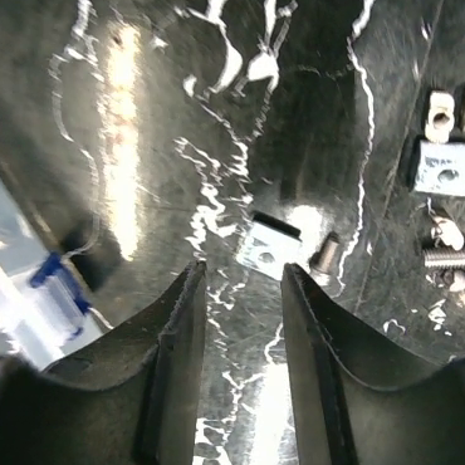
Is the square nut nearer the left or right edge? Right
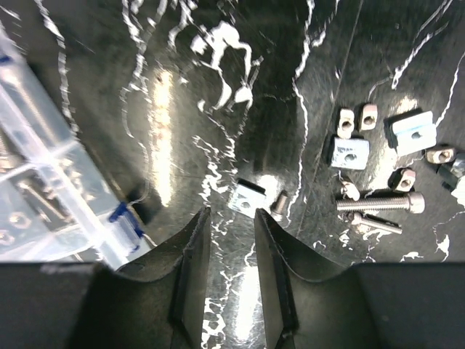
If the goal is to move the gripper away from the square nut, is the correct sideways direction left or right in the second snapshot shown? Left
